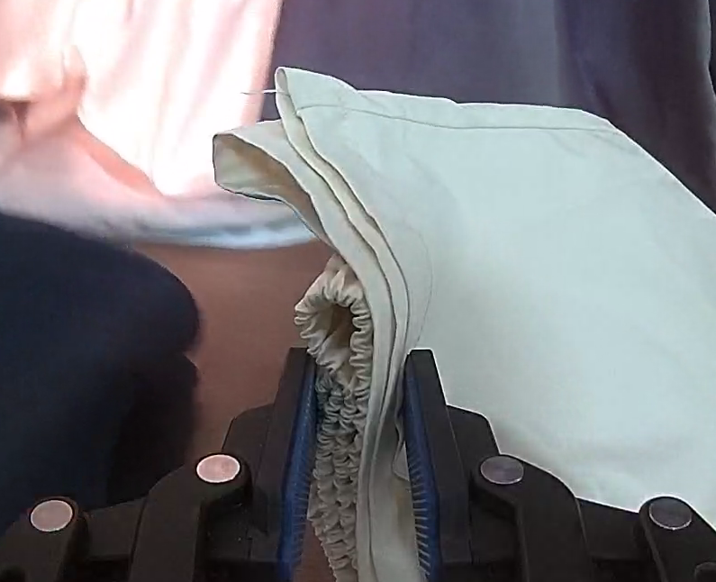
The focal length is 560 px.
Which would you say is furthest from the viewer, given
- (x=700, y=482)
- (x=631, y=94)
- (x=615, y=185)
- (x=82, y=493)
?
(x=631, y=94)

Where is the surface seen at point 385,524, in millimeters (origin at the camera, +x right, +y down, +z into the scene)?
(6, 51, 113)

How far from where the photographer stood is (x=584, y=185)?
0.639 feet

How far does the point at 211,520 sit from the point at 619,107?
0.536 metres

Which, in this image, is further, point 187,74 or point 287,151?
point 187,74

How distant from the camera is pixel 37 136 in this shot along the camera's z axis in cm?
48.4

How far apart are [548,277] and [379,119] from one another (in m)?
0.075

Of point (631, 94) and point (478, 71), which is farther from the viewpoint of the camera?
point (631, 94)

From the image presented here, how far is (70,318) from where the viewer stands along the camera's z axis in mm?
210

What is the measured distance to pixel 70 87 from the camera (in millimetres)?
403

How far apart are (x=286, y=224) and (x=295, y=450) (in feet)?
1.487

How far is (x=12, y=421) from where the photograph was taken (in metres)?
0.166

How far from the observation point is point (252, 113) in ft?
1.587

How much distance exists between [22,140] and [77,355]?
0.404 m

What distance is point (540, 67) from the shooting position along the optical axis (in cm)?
40.6

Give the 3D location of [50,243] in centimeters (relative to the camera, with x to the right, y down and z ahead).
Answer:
(-14.8, -1.9, 23.7)

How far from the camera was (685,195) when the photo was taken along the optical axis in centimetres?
20.5

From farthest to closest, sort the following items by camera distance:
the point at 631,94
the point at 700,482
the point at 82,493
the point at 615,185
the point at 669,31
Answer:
the point at 631,94 > the point at 669,31 > the point at 615,185 > the point at 82,493 > the point at 700,482

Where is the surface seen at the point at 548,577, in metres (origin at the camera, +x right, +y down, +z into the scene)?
(0.023, 0.036, 0.059)

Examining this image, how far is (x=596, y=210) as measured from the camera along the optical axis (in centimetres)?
18.8

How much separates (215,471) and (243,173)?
0.104 meters

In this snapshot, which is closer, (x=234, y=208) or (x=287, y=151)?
(x=287, y=151)

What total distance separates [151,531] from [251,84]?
462 mm
